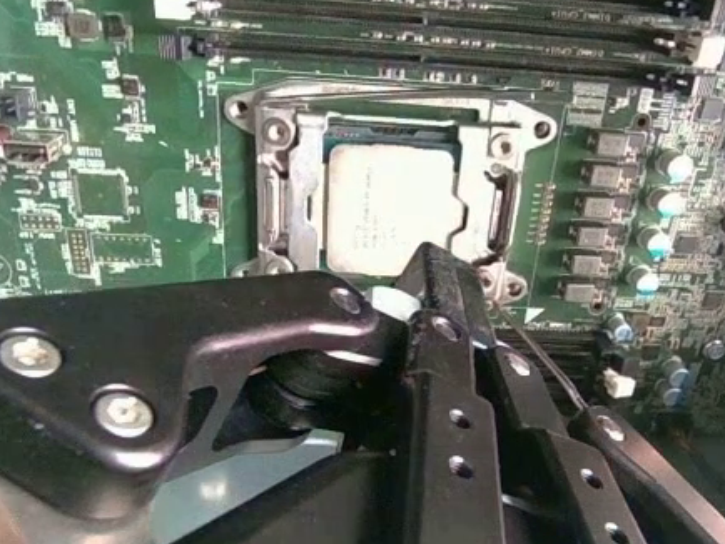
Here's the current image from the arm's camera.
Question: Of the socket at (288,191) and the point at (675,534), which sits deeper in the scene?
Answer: the socket at (288,191)

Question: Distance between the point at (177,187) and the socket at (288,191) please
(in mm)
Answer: 37 millimeters

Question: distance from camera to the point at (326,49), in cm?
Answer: 20.2 centimeters

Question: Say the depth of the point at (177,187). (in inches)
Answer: 8.7 inches

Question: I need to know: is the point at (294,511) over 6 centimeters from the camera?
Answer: yes

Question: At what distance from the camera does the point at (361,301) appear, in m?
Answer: 0.117 meters

